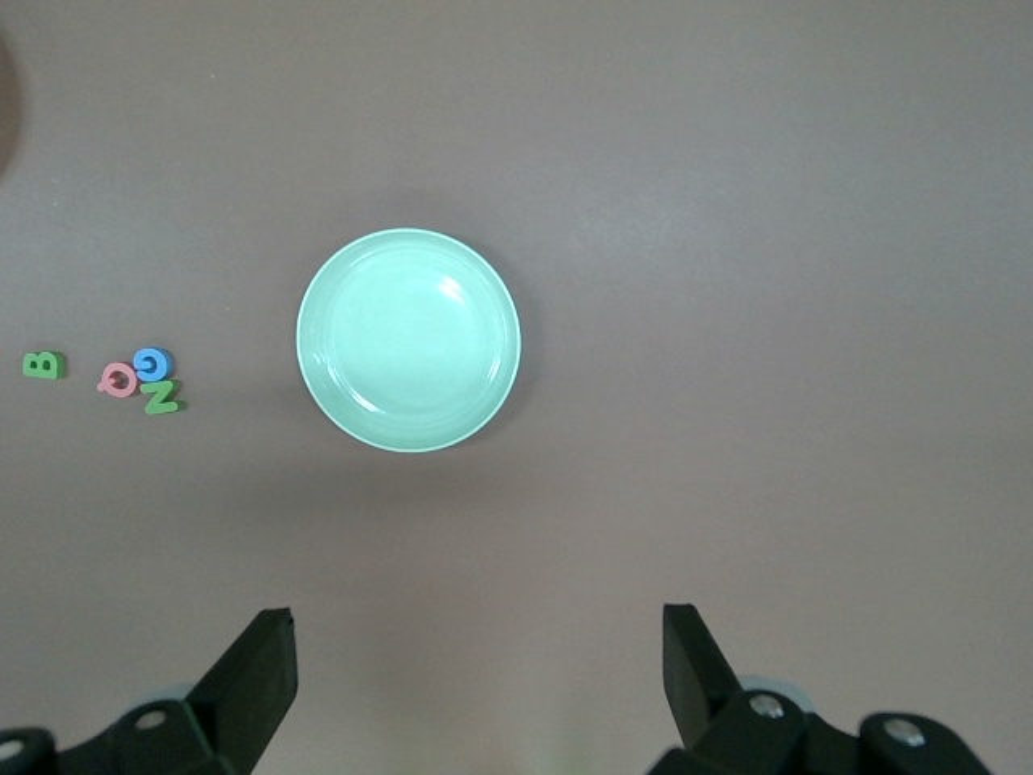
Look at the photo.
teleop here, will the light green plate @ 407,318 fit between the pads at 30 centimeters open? Yes.
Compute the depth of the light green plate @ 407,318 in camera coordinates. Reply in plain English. The estimated depth of the light green plate @ 407,318 from the camera is 57.0 centimeters.
